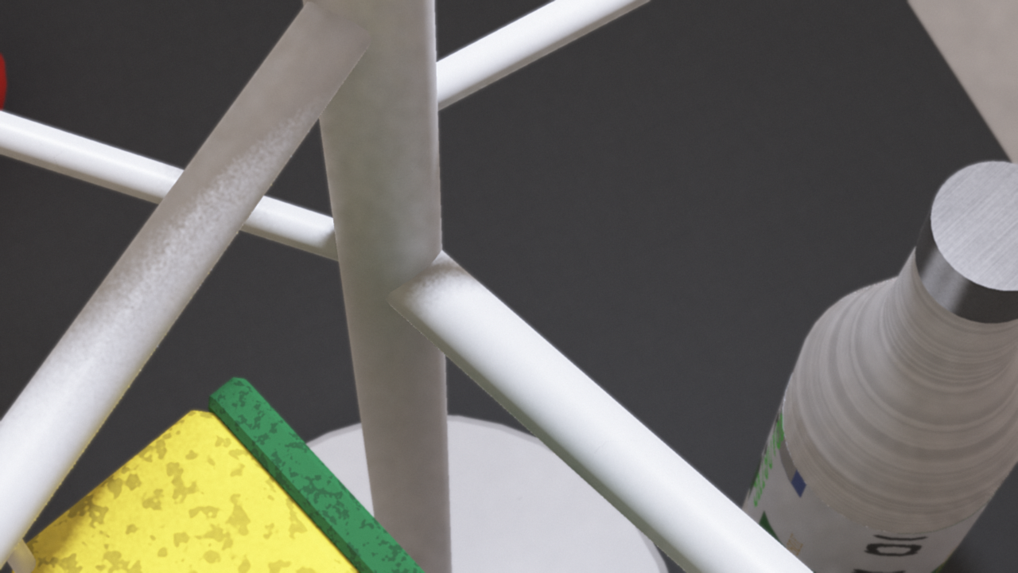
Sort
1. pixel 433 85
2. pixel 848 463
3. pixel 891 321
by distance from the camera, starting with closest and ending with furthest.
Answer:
pixel 433 85, pixel 891 321, pixel 848 463

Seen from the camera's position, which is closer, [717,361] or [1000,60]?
[717,361]

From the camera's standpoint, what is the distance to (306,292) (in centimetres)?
67.5

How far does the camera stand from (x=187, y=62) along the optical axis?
2.329ft

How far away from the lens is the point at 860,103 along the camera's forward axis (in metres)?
0.707

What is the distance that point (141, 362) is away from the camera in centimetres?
25.2

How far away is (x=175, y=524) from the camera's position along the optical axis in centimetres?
26.5

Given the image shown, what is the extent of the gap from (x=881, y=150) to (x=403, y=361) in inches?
14.09

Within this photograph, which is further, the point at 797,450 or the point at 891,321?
the point at 797,450

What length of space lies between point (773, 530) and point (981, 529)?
102mm

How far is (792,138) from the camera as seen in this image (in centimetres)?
70.1

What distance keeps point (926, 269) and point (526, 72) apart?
0.958 ft

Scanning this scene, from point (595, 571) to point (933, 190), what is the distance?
0.591ft

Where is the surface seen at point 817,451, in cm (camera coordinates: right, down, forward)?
(7.6, 4.1, 50.9)

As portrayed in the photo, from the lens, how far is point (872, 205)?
0.691 meters

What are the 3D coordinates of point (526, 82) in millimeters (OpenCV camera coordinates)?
(6, -70, 709)

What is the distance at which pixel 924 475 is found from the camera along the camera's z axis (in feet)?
1.623
